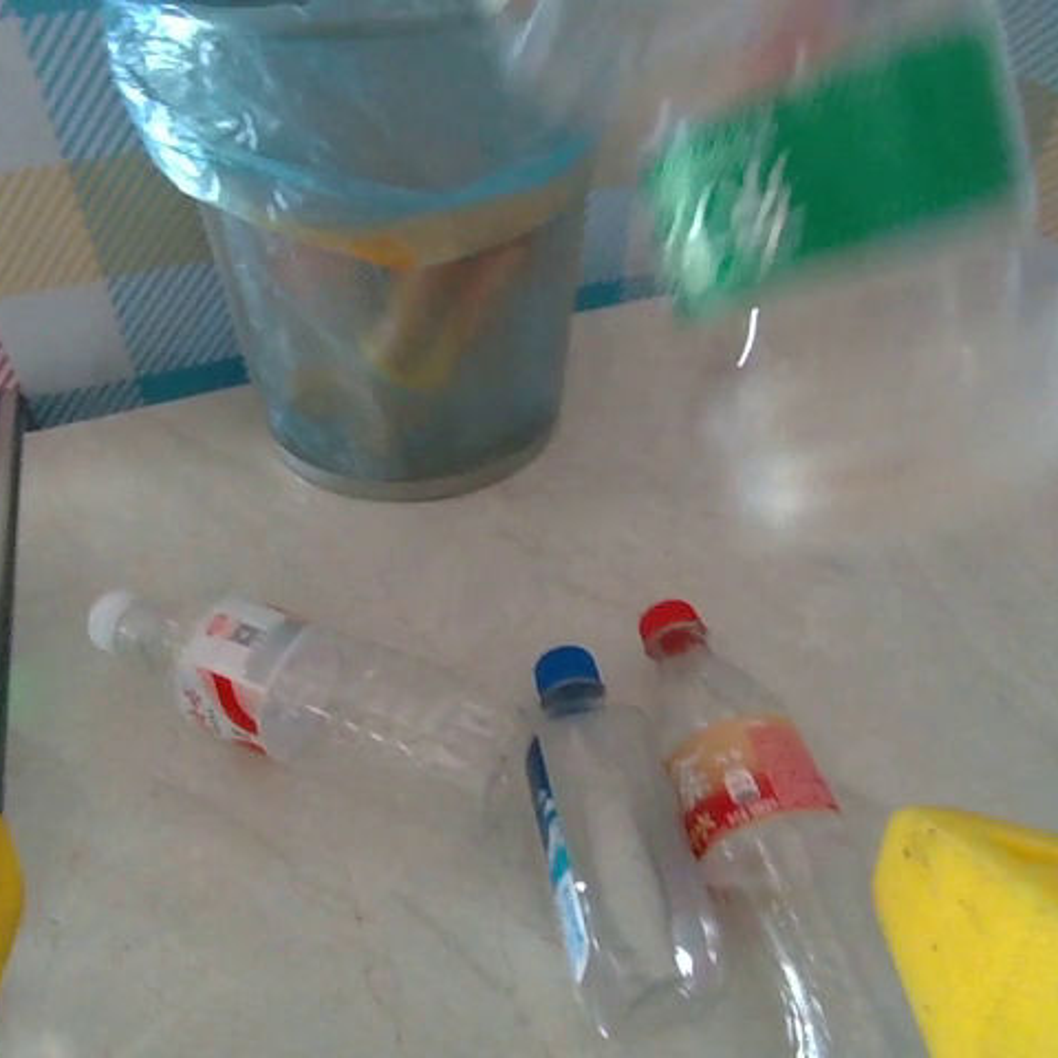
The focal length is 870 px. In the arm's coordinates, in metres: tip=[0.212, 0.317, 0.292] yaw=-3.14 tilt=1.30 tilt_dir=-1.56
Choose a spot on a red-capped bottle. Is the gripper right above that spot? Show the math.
Red-capped bottle: pixel (739, 794)
Spot straight below the gripper: below the picture
Error right in the picture ≈ 0.112 m
Error up in the picture ≈ 0.137 m
Picture right, in the arm's axes = (cos(yaw), sin(yaw)) = (cos(-3.14), sin(-3.14)) = (-1.000, -0.002)
Picture up, in the arm's axes = (-sin(yaw), cos(yaw)) = (0.002, -1.000)
Move = error right × picture right + error up × picture up = 0.112 × (-1.000, -0.002) + 0.137 × (0.002, -1.000) = (-0.112, -0.137) m
New position = tip + move = (0.212, 0.317) + (-0.112, -0.137) = (0.100, 0.180) m
Length of the move = √((-0.112)² + (-0.137)²) = 0.177 m
Lined up (within 0.02 m)? 0.177 ≥ 0.02, so no
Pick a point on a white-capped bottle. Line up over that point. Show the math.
White-capped bottle: pixel (289, 682)
Spot straight below the gripper: below the picture
Error right in the picture ≈ -0.072 m
Error up in the picture ≈ 0.200 m
Picture right, in the arm's axes = (cos(yaw), sin(yaw)) = (cos(-3.14), sin(-3.14)) = (-1.000, -0.002)
Picture up, in the arm's axes = (-sin(yaw), cos(yaw)) = (0.002, -1.000)
Move = error right × picture right + error up × picture up = -0.072 × (-1.000, -0.002) + 0.200 × (0.002, -1.000) = (0.072, -0.200) m
New position = tip + move = (0.212, 0.317) + (0.072, -0.200) = (0.284, 0.117) m
Length of the move = √(0.072² + (-0.200)²) = 0.213 m
Lined up already (within 0.02 m)? 0.213 ≥ 0.02, so no
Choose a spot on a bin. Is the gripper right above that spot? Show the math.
Bin: pixel (400, 353)
Spot straight below the gripper: below the picture
Error right in the picture ≈ -0.024 m
Error up in the picture ≈ 0.374 m
Picture right, in the arm's axes = (cos(yaw), sin(yaw)) = (cos(-3.14), sin(-3.14)) = (-1.000, -0.002)
Picture up, in the arm's axes = (-sin(yaw), cos(yaw)) = (0.002, -1.000)
Move = error right × picture right + error up × picture up = -0.024 × (-1.000, -0.002) + 0.374 × (0.002, -1.000) = (0.025, -0.374) m
New position = tip + move = (0.212, 0.317) + (0.025, -0.374) = (0.237, -0.057) m
Length of the move = √(0.025² + (-0.374)²) = 0.375 m
Lined up (within 0.02 m)? 0.375 ≥ 0.02, so no
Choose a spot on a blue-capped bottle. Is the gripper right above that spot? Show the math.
Blue-capped bottle: pixel (609, 851)
Spot straight below the gripper: below the picture
Error right in the picture ≈ 0.060 m
Error up in the picture ≈ 0.119 m
Picture right, in the arm's axes = (cos(yaw), sin(yaw)) = (cos(-3.14), sin(-3.14)) = (-1.000, -0.002)
Picture up, in the arm's axes = (-sin(yaw), cos(yaw)) = (0.002, -1.000)
Move = error right × picture right + error up × picture up = 0.060 × (-1.000, -0.002) + 0.119 × (0.002, -1.000) = (-0.060, -0.119) m
New position = tip + move = (0.212, 0.317) + (-0.060, -0.119) = (0.152, 0.198) m
Length of the move = √((-0.060)² + (-0.119)²) = 0.133 m
Lined up (within 0.02 m)? 0.133 ≥ 0.02, so no
